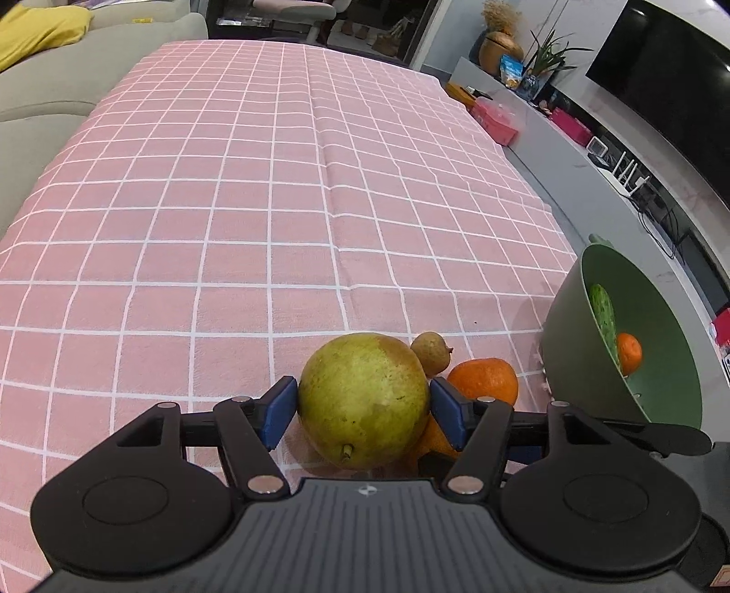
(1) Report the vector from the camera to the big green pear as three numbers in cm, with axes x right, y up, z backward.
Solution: (-0.1, -3.5, -12.1)
